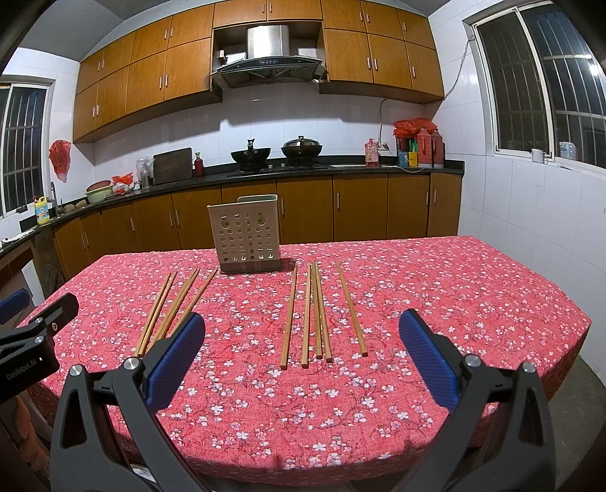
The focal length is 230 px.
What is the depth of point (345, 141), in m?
2.00
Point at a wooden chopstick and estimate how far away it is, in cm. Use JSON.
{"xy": [308, 287], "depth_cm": 39.6}
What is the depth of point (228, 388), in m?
0.21
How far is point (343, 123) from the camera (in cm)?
193.9
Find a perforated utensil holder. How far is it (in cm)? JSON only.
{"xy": [245, 226], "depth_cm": 43.5}
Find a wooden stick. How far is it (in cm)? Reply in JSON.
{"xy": [350, 303], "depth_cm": 34.7}
